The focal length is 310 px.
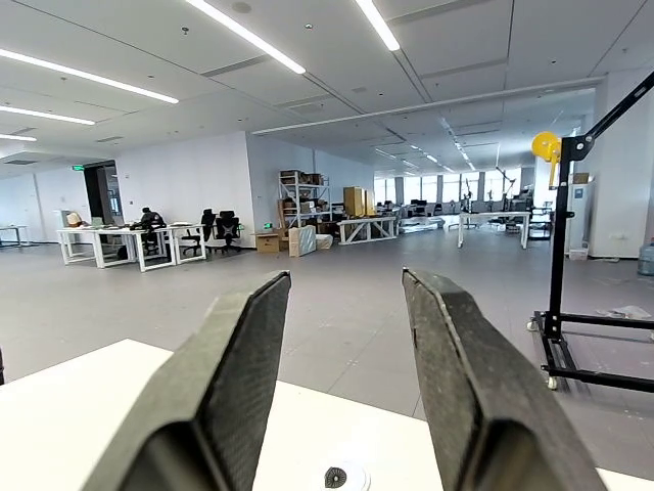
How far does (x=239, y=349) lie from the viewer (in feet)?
0.21

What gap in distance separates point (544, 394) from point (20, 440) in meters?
0.63

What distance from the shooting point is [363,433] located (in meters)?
0.39

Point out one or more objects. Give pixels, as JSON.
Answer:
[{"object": "small green sign", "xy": [78, 167]}]

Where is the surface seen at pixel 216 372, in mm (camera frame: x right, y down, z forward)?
(-23, 21, 57)

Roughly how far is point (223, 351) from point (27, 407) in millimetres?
666

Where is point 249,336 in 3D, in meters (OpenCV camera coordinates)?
(-0.020, 0.017, 0.068)

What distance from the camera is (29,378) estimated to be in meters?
0.56

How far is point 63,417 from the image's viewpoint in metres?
0.45

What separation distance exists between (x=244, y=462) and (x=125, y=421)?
0.087 feet

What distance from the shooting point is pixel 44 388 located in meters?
0.53

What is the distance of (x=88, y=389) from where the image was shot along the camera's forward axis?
0.52 meters

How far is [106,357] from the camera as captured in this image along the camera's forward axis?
2.050 feet

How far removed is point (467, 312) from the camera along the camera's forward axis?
0.07 meters

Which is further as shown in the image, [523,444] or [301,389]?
[301,389]

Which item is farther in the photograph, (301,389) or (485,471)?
(301,389)
